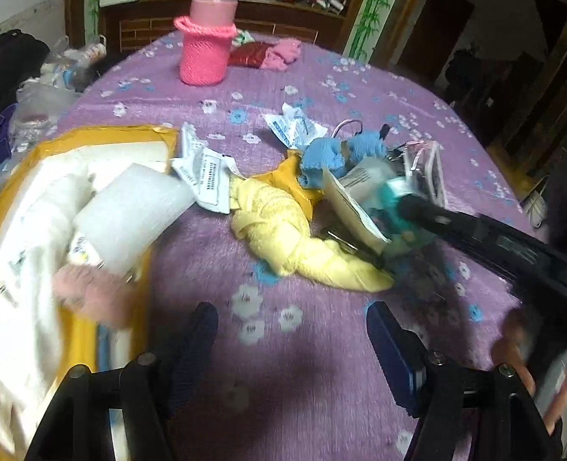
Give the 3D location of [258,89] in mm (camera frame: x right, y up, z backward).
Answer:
(-42, 225, -376)

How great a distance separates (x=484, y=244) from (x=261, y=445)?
17.4 centimetres

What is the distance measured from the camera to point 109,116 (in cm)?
26.1

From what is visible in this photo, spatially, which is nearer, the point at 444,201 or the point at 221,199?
the point at 221,199

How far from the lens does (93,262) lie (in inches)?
5.62

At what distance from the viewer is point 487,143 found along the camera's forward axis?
5.695 feet

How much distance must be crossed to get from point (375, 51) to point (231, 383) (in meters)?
1.54

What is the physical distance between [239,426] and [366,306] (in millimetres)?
135

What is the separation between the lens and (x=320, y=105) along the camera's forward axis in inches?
15.16

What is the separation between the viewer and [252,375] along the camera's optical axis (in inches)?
6.09

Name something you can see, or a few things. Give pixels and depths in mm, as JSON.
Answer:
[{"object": "yellow cloth", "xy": [292, 238], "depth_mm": 182}, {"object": "yellow-rimmed foam tray", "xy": [79, 340], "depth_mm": 110}, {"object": "teal pack", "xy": [394, 213], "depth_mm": 172}, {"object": "purple flowered tablecloth", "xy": [314, 383], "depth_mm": 158}, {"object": "pink knit-covered bottle", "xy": [204, 39], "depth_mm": 286}, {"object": "white foam block", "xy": [131, 213], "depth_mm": 129}]

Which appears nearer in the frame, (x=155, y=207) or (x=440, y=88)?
(x=155, y=207)

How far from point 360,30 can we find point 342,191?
1376 millimetres

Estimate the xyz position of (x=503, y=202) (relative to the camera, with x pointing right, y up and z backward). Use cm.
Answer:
(43.4, 5.9, -38.3)

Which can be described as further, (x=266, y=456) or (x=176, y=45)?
(x=176, y=45)

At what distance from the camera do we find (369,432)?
13.8 centimetres

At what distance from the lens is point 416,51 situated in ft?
10.22

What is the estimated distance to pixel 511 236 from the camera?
89mm
